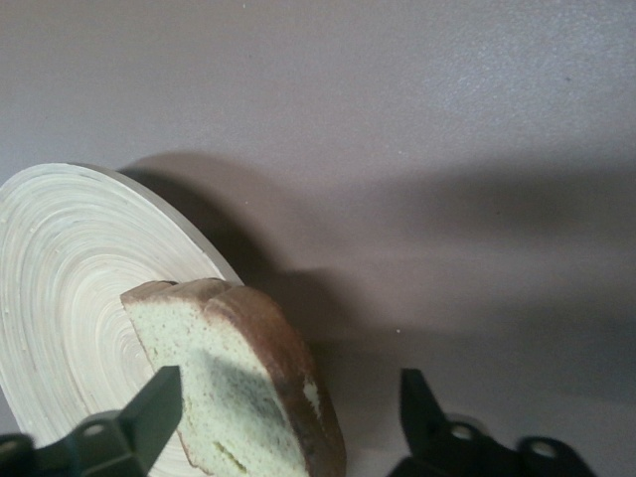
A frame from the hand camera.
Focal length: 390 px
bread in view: true
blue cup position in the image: not found
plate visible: true
